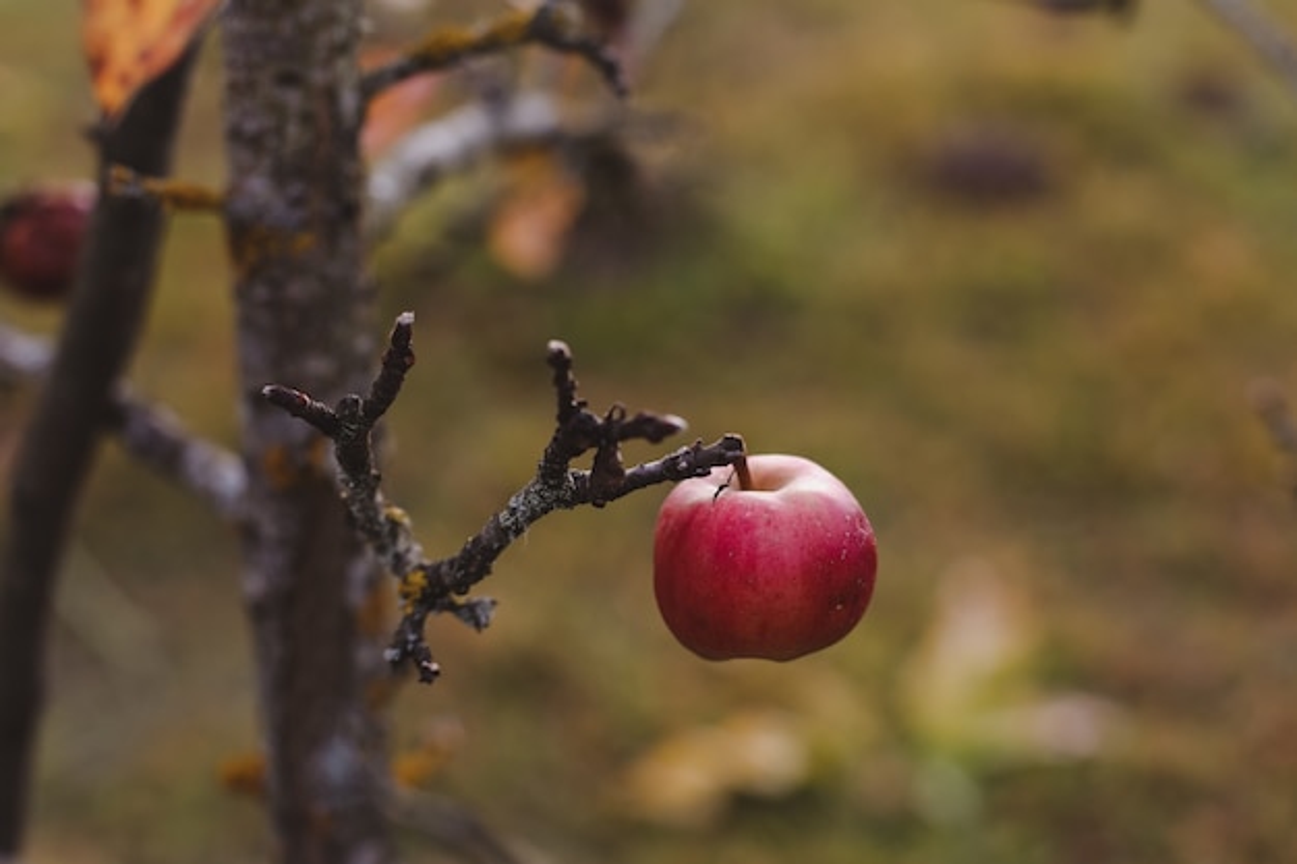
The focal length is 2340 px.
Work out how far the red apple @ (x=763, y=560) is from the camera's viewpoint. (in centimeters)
61.1 cm.
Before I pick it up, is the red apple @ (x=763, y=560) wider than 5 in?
No.
